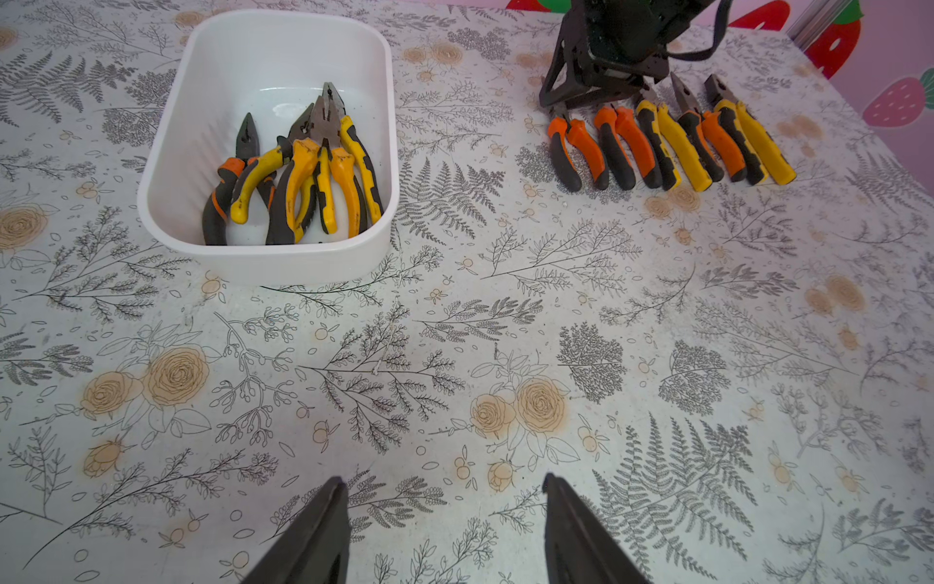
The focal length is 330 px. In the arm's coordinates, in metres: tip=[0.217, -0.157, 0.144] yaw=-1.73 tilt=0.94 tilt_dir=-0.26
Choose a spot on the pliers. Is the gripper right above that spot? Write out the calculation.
Pliers: at (215, 211)
Going straight down, the gripper lands at: (429, 481)
Error right in the picture ≈ -0.167 m
Error up in the picture ≈ 0.171 m
Picture right, in the arm's axes = (cos(yaw), sin(yaw)) = (cos(-1.73), sin(-1.73)) = (-0.159, -0.987)
Picture up, in the arm's axes = (-sin(yaw), cos(yaw)) = (0.987, -0.159)
Move = error right · picture right + error up · picture up = -0.167 · (-0.159, -0.987) + 0.171 · (0.987, -0.159) = (0.195, 0.138) m
New position = tip + move = (0.217, -0.157) + (0.195, 0.138) = (0.412, -0.019) m
Distance to move = √(0.195² + 0.138²) = 0.239 m
Lined up (within 0.02 m)? 0.239 ≥ 0.02, so no
